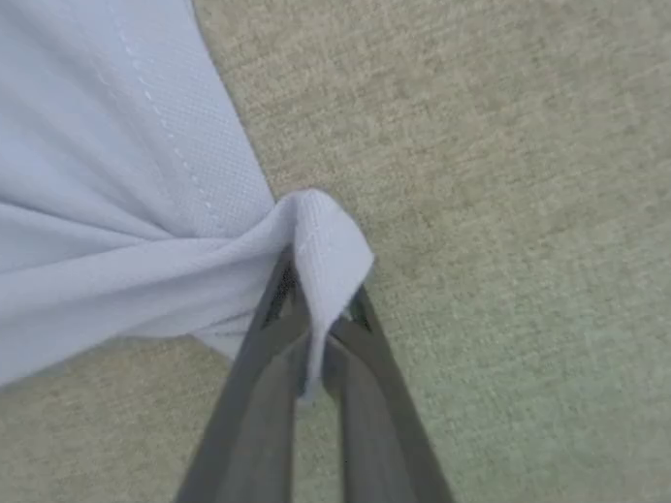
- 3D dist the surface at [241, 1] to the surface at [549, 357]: 0.117m
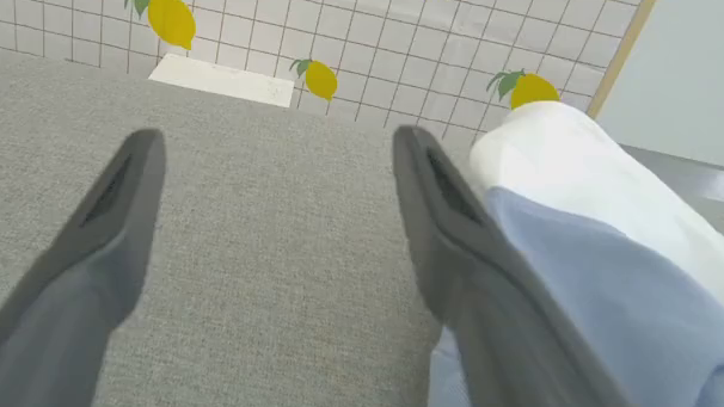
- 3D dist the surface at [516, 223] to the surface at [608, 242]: 0.031m
